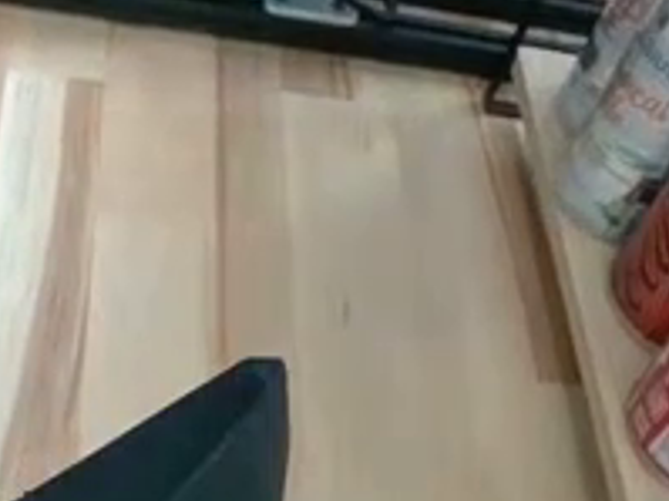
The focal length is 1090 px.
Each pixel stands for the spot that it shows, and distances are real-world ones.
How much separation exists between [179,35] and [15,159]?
0.123 meters

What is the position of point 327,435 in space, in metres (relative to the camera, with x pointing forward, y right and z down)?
(0.452, -0.001, 0.075)

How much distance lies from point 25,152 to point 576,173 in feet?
0.818

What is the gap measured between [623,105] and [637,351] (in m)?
0.106

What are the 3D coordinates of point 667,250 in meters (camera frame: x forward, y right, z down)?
(0.431, 0.135, 0.000)

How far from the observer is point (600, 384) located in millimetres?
447

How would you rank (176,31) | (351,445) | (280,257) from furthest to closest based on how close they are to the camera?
(176,31) > (280,257) > (351,445)

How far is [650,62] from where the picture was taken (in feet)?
1.459

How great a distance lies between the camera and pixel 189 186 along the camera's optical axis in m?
0.517

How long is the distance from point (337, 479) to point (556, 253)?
0.149 m

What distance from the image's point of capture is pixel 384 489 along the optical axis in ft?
1.451

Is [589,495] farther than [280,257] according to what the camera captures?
No

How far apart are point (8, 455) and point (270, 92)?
9.28 inches

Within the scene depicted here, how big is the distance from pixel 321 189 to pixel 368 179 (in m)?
0.027

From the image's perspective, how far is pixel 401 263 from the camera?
51.9 centimetres

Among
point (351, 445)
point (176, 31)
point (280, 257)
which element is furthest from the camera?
point (176, 31)

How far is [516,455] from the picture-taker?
46.7 cm

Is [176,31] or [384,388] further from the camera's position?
[176,31]

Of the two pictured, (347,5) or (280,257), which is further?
(347,5)

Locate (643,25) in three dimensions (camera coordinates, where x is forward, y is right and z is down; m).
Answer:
(0.473, 0.138, -0.101)

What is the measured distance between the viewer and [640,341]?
1.493 feet

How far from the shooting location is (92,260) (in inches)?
18.83

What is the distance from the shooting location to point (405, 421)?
1.526 ft
